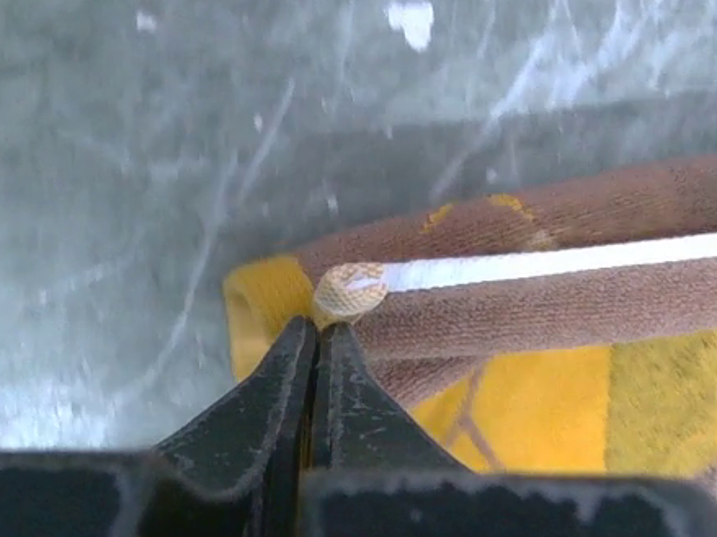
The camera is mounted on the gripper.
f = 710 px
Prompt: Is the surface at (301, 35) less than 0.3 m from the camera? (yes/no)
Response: Yes.

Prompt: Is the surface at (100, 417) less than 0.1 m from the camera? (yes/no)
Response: No.

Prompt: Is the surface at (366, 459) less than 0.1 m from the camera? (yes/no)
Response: Yes.

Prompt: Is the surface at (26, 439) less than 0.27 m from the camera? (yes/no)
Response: Yes.

